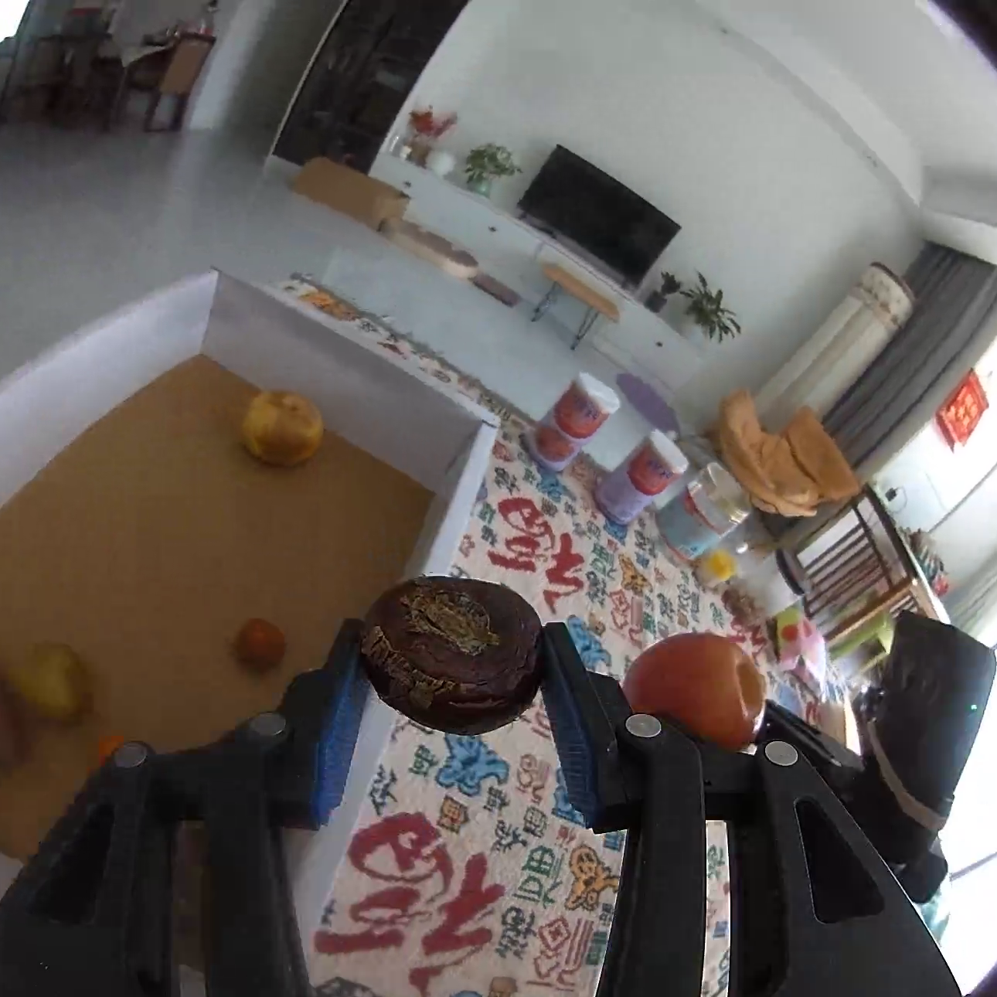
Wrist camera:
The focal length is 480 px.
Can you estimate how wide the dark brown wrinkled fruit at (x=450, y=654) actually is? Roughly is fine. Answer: roughly 0.04 meters
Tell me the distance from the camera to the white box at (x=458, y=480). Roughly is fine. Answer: roughly 0.35 meters
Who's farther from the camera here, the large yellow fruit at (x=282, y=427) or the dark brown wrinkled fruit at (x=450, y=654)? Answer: the large yellow fruit
